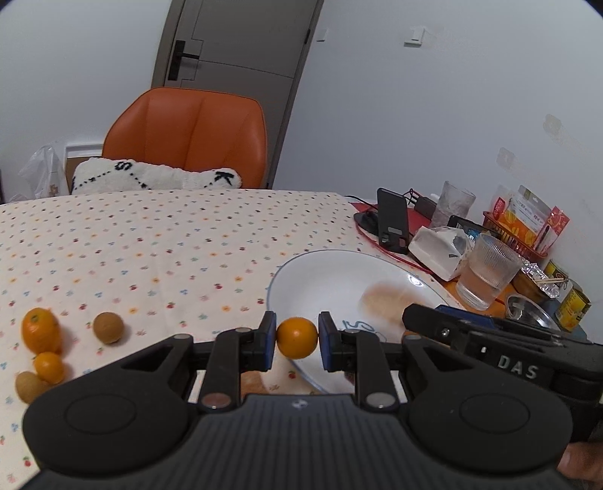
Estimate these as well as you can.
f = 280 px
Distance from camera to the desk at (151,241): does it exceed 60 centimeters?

nope

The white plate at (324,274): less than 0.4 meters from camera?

yep

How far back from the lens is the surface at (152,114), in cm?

63.7 centimeters

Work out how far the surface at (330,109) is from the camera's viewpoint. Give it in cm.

133.9 centimeters

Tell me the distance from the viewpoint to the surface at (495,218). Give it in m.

0.677 meters

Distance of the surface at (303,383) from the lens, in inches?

8.2 inches

